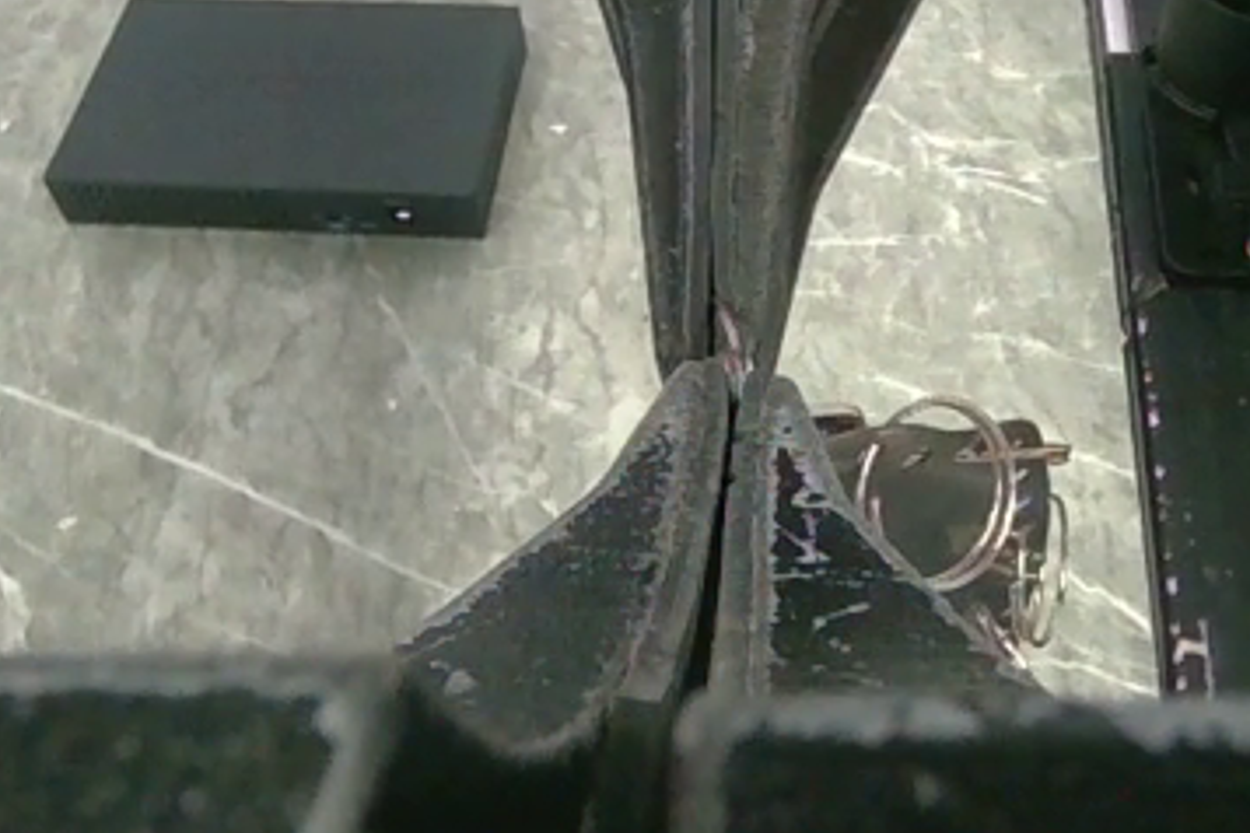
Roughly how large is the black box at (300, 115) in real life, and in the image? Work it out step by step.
Physical size ≈ 16.5 cm
Edge pixels: (77, 109), (511, 122)
Size in pixels = √((511 − 77)² + (122 − 109)²) = 434 px
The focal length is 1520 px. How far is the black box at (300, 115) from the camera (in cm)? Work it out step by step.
Depth = focal length × physical size / size in pixels = 1520 × 16.5 / 434 = 57.8 cm
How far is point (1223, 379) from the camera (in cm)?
51.7
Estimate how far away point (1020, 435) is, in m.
0.504
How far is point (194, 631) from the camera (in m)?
0.461
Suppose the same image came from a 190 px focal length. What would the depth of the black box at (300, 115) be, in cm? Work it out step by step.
Depth = focal length × physical size / size in pixels = 190 × 16.5 / 434 = 7.2 cm
